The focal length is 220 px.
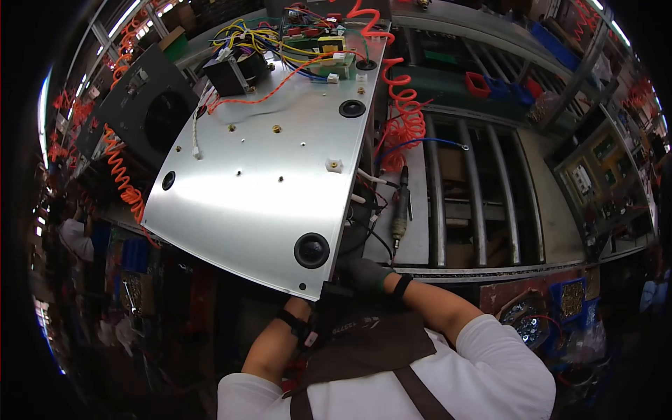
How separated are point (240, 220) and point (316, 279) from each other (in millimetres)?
93

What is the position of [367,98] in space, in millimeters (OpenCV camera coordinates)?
(23, -132, 230)

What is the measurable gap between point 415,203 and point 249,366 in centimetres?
59.3

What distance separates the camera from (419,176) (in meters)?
0.657

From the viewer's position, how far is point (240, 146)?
223 millimetres

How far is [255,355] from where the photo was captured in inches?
11.29

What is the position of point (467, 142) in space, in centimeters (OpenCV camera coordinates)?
(45.2, -25.4, 69.9)

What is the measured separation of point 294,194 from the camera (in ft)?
0.636

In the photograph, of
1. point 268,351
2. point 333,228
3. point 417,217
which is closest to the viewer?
point 333,228

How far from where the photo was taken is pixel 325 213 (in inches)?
7.24

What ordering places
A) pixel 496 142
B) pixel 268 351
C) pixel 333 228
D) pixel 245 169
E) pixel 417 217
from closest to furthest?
1. pixel 333 228
2. pixel 245 169
3. pixel 268 351
4. pixel 417 217
5. pixel 496 142

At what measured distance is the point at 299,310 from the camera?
0.388 meters

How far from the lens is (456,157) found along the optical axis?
108.2 centimetres

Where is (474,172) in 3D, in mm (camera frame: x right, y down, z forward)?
(447, -131, 664)

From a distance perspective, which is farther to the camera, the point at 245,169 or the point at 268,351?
the point at 268,351

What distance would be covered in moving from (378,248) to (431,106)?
2.048ft

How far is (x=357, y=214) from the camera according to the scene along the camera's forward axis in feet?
1.862

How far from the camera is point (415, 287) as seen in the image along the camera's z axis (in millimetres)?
393

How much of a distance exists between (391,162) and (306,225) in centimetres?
49.5

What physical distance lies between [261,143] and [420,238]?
0.505 metres

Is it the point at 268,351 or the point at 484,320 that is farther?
the point at 268,351

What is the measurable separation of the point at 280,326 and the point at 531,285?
737mm

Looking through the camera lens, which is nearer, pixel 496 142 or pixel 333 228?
pixel 333 228
